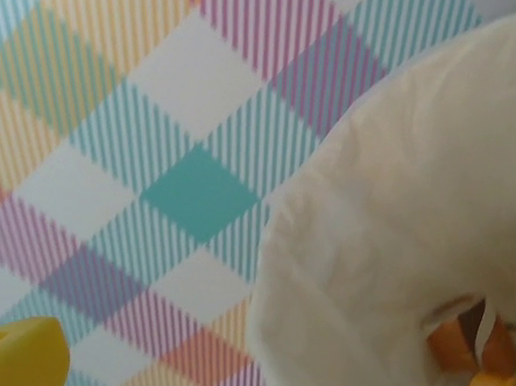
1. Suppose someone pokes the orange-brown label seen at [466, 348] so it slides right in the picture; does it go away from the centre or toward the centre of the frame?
Away from the centre.
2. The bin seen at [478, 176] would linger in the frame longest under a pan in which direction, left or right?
Right.
